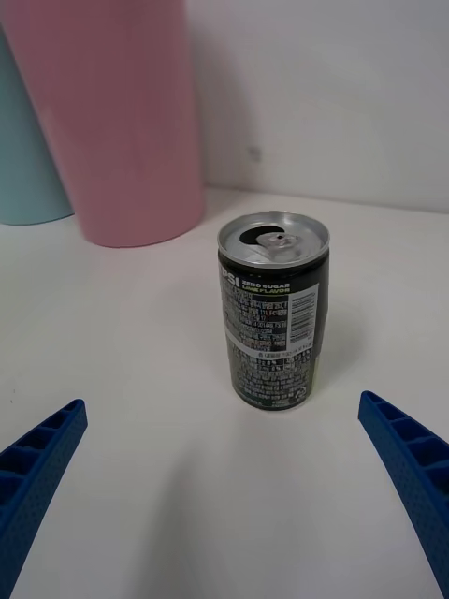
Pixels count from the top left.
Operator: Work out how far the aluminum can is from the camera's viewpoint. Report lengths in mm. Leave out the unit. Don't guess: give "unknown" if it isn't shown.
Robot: 168
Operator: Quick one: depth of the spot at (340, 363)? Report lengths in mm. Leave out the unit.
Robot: 239
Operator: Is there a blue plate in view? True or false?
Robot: false
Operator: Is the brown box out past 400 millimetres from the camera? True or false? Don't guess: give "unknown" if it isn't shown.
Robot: unknown
